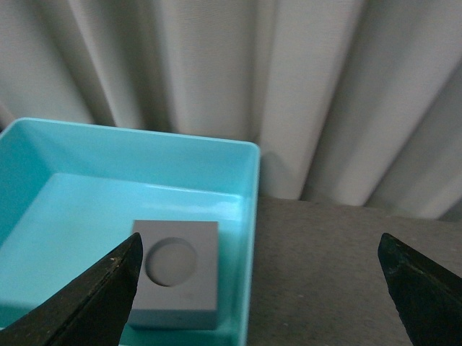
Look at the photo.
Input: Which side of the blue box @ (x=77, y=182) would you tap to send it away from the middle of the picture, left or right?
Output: right
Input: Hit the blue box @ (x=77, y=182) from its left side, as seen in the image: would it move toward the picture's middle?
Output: yes
